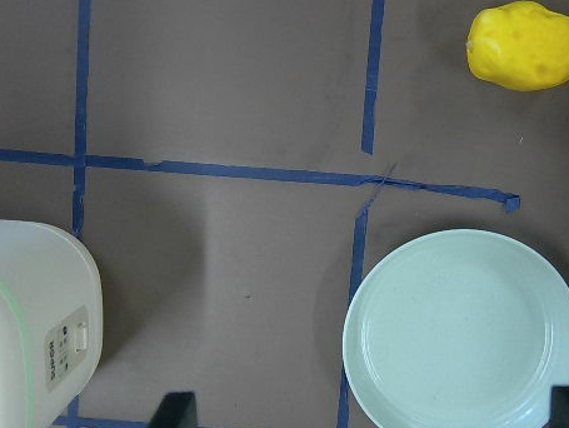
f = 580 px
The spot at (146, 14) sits 48 cm from the camera.
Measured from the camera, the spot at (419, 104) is 47 cm away.
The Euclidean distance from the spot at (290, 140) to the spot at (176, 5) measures 15 cm.
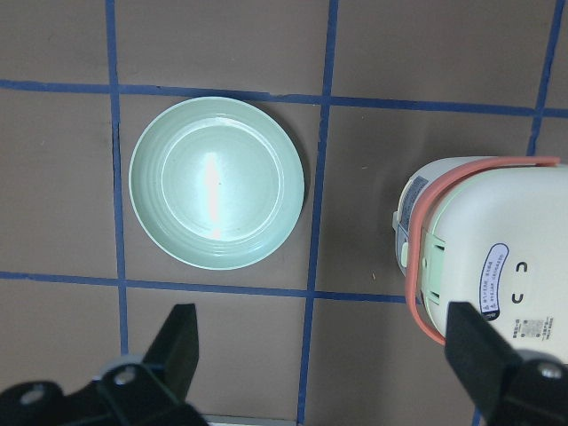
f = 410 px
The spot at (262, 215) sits 49 cm from the camera.
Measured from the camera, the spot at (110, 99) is 48 cm away.
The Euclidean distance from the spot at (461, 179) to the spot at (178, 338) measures 29 cm.
